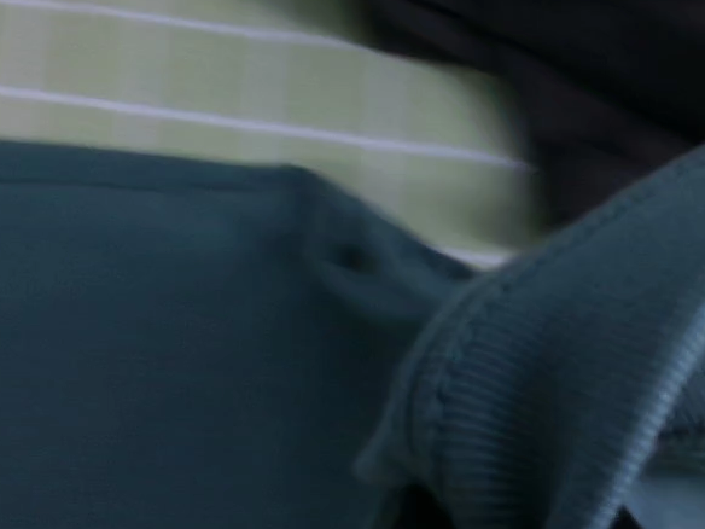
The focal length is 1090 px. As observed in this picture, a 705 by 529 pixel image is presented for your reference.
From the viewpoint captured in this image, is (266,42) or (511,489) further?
(266,42)

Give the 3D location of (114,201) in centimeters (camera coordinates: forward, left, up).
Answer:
(41.4, 8.7, 2.3)

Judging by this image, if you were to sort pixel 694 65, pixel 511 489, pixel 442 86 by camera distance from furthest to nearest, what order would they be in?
1. pixel 442 86
2. pixel 694 65
3. pixel 511 489

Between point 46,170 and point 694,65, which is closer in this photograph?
point 694,65

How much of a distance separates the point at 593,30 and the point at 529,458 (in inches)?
11.61

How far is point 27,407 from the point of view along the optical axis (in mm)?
382

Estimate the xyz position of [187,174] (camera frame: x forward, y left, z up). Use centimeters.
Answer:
(41.9, 6.1, 3.4)

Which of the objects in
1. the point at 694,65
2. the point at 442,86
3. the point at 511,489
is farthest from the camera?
the point at 442,86

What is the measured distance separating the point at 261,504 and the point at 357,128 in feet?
0.48

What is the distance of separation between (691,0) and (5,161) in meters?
0.26

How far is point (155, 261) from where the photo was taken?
39.9 cm

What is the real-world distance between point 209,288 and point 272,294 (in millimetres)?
22

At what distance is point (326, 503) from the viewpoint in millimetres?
360

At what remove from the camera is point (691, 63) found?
13.87 inches

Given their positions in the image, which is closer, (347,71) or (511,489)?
(511,489)

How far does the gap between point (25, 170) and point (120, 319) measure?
0.08 metres

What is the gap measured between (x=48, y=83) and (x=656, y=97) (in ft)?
0.78

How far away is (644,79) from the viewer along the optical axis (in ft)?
1.21

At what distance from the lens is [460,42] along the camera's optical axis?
397 millimetres

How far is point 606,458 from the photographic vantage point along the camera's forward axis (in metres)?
0.09

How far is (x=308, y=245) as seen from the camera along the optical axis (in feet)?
1.30

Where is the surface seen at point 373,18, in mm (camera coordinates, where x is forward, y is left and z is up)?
(424, -8, 95)

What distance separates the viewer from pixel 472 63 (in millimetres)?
405
